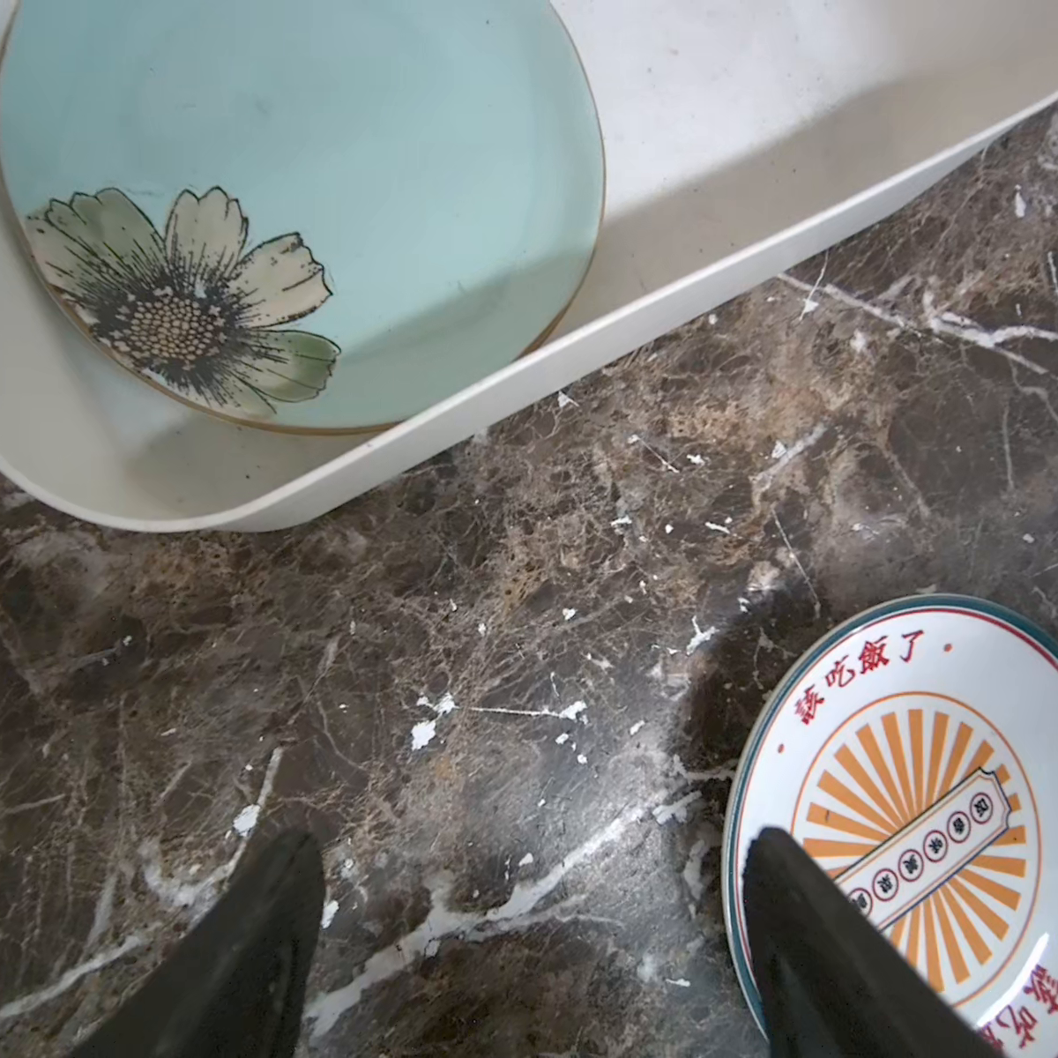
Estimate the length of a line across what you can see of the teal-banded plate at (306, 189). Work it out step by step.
Physical size ≈ 18.5 cm
Edges: (18, 216), (600, 216)
Apparent size = 600 - 18 = 582 px
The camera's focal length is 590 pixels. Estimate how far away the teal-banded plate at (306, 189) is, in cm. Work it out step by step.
Depth = focal length * physical size / apparent size = 590 * 18.5 / 582 = 18.8 cm
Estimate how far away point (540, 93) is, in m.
0.212
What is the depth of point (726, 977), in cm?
22.5
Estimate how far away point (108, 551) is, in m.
0.203
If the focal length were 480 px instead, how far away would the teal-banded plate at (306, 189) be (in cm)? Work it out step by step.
Depth = focal length * physical size / apparent size = 480 * 18.5 / 582 = 15.3 cm
